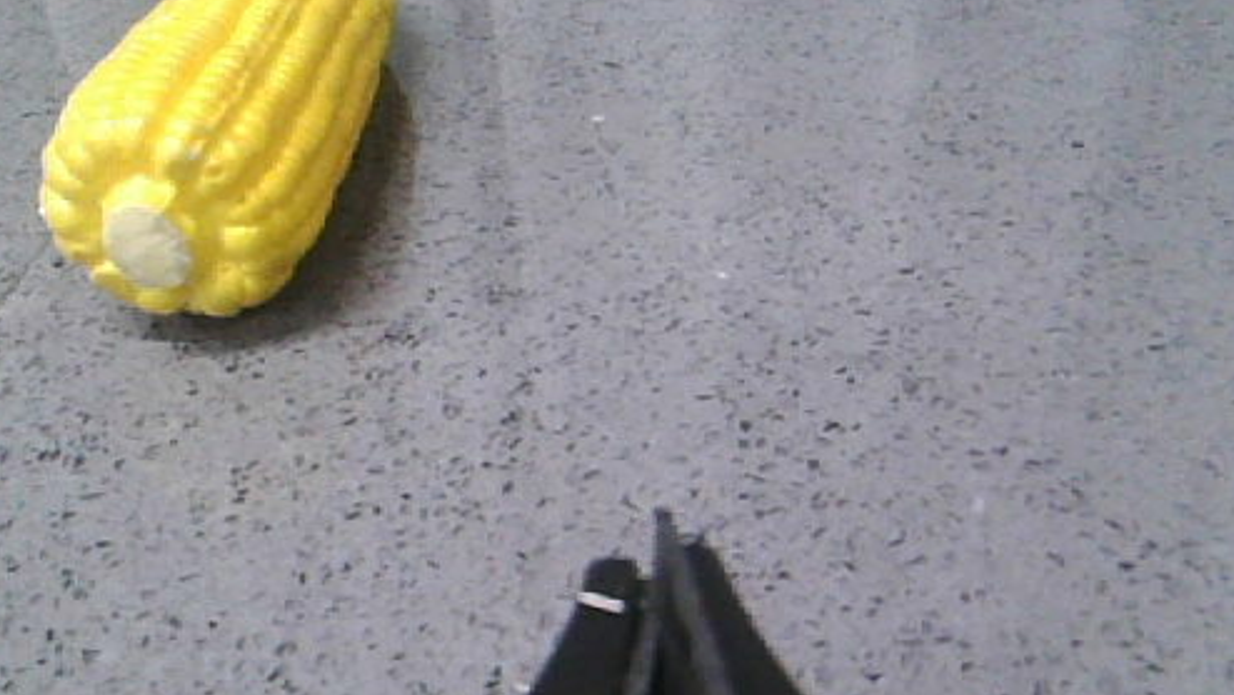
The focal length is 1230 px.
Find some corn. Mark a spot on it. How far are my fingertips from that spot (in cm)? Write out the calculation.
Where the fingertips would meet: pixel (668, 649), depth ~ 11.7 cm
Corn: pixel (198, 153), depth ~ 21.9 cm
Forward = object depth - fingertip depth = 21.9 - 11.7 = 10.2 cm
Right of the fingertips ~ -8.0 cm
Down from the fingertips ~ -6.0 cm
Straight-line distance = sqrt(forward**2 + right**2 + down**2) = sqrt(10.2**2 + (-8.0)**2 + (-6.0)**2) = 14.3 cm
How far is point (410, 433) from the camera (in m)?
0.218
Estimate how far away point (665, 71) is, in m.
0.344
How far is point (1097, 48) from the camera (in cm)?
34.5
